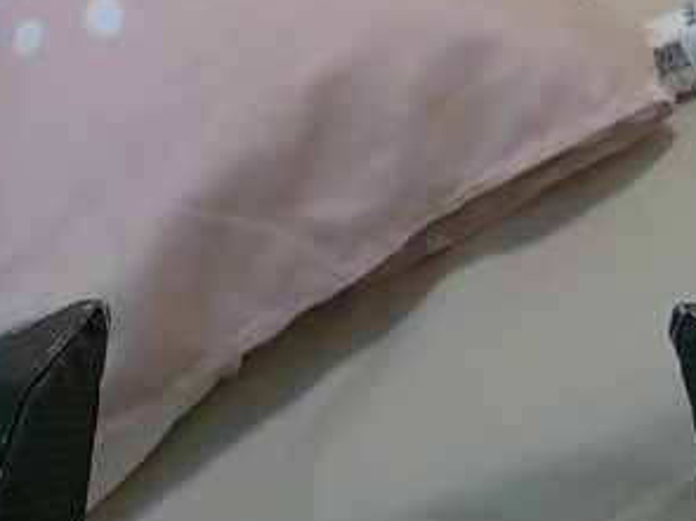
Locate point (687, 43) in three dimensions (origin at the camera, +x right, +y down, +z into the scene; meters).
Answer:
(0.102, -0.066, 0.289)

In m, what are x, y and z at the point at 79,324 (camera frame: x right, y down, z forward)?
(-0.029, 0.007, 0.103)

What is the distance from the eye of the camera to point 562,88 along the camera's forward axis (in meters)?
0.27

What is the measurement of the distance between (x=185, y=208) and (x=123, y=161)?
25mm

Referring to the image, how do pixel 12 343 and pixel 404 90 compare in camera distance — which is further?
pixel 404 90

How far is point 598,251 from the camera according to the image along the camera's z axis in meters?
0.29

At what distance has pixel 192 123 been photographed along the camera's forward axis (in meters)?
0.26

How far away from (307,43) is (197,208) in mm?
54

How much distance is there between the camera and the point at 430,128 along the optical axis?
26.4cm

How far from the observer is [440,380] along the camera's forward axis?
290mm

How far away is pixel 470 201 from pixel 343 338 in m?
0.06

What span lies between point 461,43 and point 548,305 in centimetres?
8.1

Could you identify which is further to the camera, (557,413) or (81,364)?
(557,413)

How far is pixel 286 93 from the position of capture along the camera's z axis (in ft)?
0.85

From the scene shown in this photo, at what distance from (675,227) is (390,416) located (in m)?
0.10

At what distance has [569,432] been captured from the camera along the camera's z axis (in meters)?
0.27

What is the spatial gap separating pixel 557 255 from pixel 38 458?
227 millimetres

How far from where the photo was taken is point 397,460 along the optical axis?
0.29m

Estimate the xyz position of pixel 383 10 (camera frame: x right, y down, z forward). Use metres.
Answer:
(0.010, -0.069, 0.262)

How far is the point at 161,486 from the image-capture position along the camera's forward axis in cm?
31.2

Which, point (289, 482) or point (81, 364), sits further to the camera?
point (289, 482)
